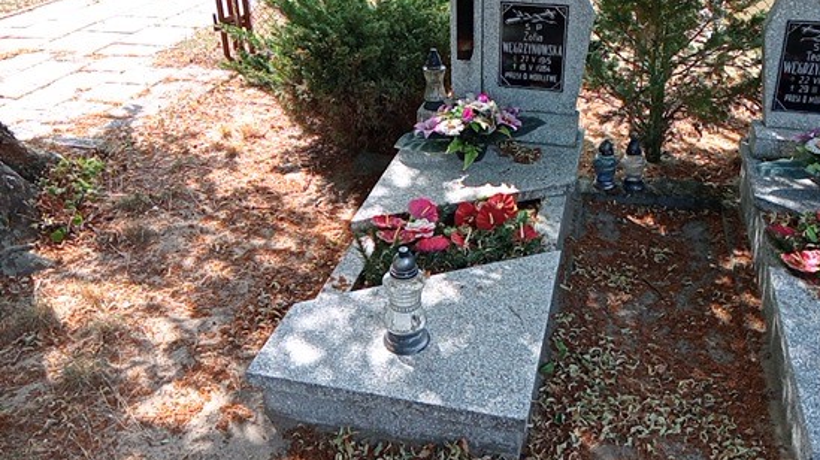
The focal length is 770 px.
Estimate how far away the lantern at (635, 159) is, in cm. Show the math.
Endpoints: (633, 134), (633, 192)
True span ~ 25.3 cm
Apparent span = 192 - 134 = 58 px
Depth = focal length * true span / apparent span = 770 * 25.3 / 58 = 335.9 cm
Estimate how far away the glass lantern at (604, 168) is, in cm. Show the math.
Endpoints: (605, 138), (604, 191)
True span ~ 23.5 cm
Apparent span = sqrt((605 - 604)**2 + (191 - 138)**2) = 53 px
Depth = focal length * true span / apparent span = 770 * 23.5 / 53 = 341.4 cm
